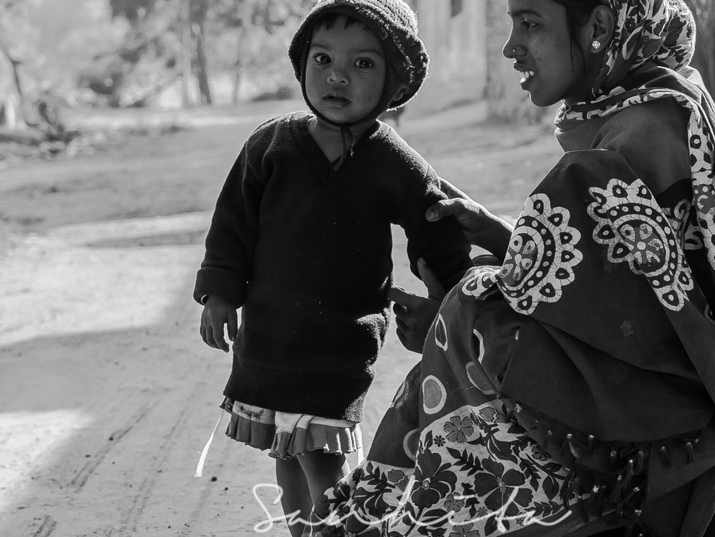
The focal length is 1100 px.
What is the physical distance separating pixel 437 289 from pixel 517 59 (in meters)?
0.56

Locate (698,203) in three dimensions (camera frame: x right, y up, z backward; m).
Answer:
(0.67, 0.13, -2.11)

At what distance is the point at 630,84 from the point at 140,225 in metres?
6.94

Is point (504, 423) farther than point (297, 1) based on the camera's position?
No

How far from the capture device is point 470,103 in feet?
59.6

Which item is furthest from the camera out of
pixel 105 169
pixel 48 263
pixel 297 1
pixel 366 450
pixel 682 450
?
pixel 297 1

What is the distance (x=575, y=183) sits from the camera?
208cm

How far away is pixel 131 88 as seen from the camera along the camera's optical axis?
1743 inches

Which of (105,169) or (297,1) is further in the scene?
(297,1)

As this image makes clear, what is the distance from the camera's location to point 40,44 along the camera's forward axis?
216 feet

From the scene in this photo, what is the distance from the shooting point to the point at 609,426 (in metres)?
2.07

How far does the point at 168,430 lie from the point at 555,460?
193 cm

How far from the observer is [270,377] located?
2.45 metres

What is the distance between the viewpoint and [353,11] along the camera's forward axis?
2.30 meters

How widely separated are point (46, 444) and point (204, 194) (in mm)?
6985

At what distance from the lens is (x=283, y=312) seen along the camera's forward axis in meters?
2.44

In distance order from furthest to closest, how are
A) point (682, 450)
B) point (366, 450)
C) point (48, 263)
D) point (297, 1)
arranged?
point (297, 1)
point (48, 263)
point (366, 450)
point (682, 450)

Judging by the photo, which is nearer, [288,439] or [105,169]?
[288,439]

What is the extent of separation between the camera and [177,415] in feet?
13.0

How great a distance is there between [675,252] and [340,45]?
835 mm

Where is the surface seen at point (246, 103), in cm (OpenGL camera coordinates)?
(-300, 450, -2992)

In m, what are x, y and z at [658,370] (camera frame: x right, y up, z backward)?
(0.58, -0.19, -2.08)

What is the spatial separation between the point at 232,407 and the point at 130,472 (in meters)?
1.01
